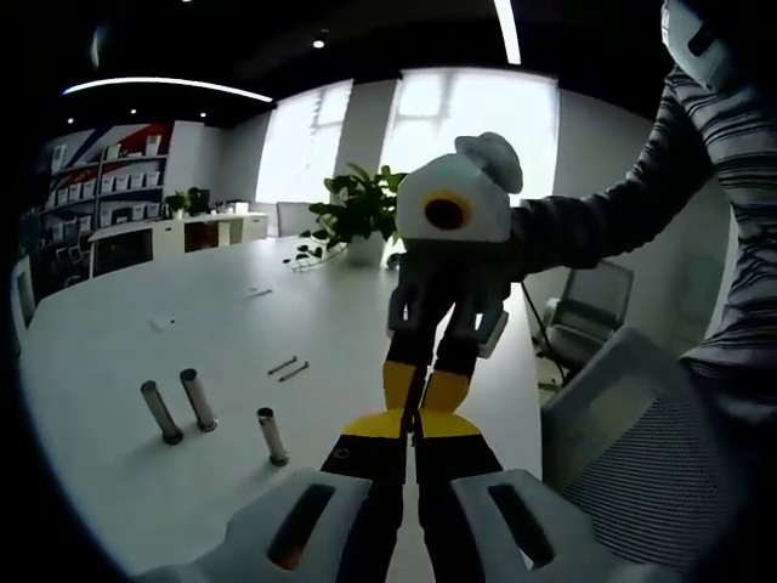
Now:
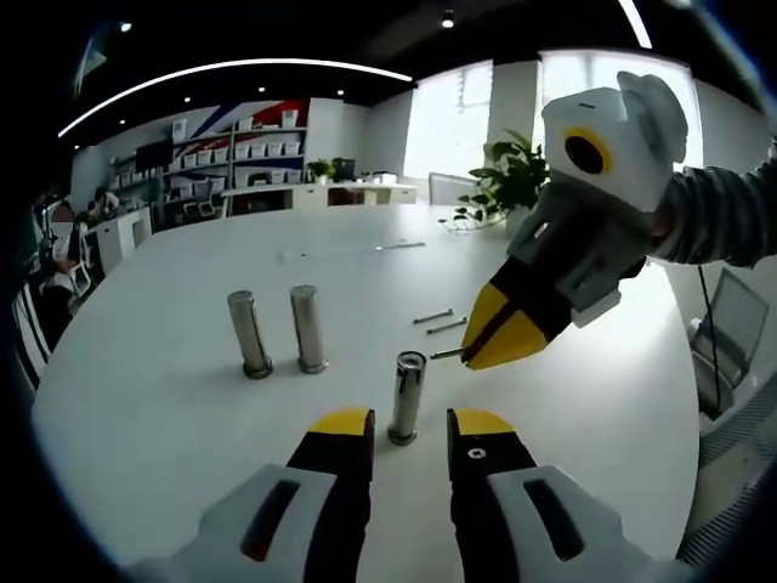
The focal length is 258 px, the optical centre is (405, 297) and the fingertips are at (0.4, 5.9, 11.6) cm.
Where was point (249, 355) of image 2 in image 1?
[165, 427]
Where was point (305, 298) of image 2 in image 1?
[191, 382]
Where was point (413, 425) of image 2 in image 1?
[282, 451]
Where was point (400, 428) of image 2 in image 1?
[275, 455]
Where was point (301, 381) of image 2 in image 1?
[205, 438]
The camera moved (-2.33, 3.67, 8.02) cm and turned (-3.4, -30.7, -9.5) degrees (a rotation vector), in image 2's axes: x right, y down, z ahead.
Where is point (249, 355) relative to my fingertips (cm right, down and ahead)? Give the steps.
Same point in image 1: (165, 427)
Lens distortion: too large to triangulate
Depth ≈ 15.8 cm
Right of the camera ≈ -11.2 cm
Down from the camera ≈ 4.2 cm
From the fingertips = (right, down, depth) − fingertips = (-11.2, 4.2, 15.8) − (0.4, 5.9, 11.6) = (-11.6, -1.7, 4.2) cm
Between the fingers? no
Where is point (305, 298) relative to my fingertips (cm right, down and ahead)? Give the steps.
Same point in image 1: (191, 382)
Lens distortion: too large to triangulate
Depth ≈ 15.6 cm
Right of the camera ≈ -6.4 cm
Down from the camera ≈ 0.1 cm
From the fingertips = (right, down, depth) − fingertips = (-6.4, 0.1, 15.6) − (0.4, 5.9, 11.6) = (-6.8, -5.8, 4.0) cm
Between the fingers? no
